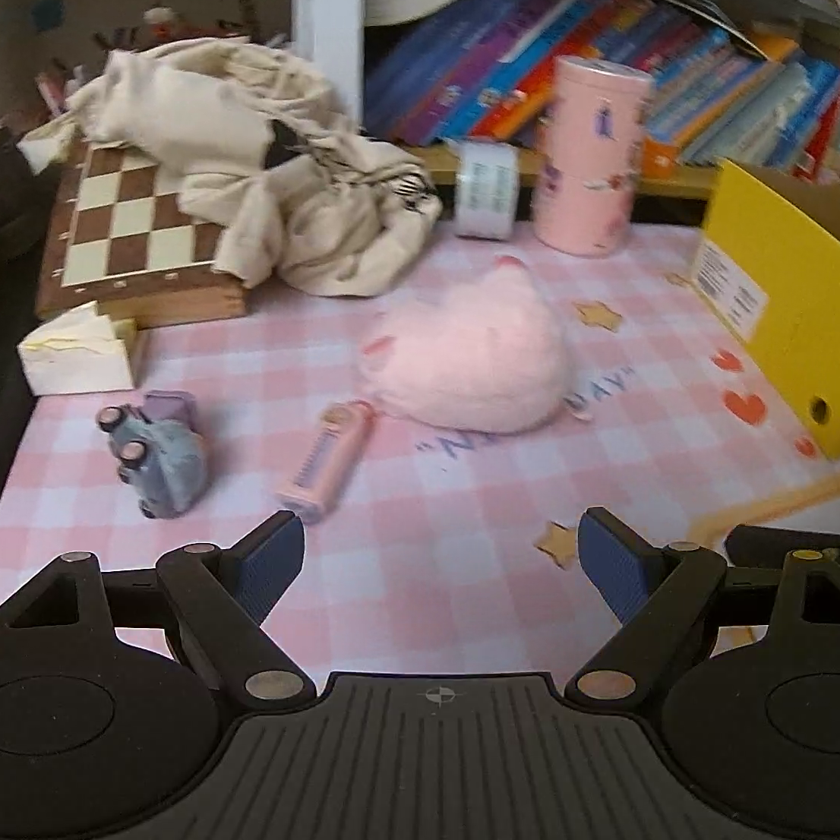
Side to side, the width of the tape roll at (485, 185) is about 5 centimeters.
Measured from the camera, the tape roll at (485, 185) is 43 centimeters away.
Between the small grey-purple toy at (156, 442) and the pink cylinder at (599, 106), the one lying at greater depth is the pink cylinder.
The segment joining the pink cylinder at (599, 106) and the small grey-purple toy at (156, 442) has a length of 39 centimeters.
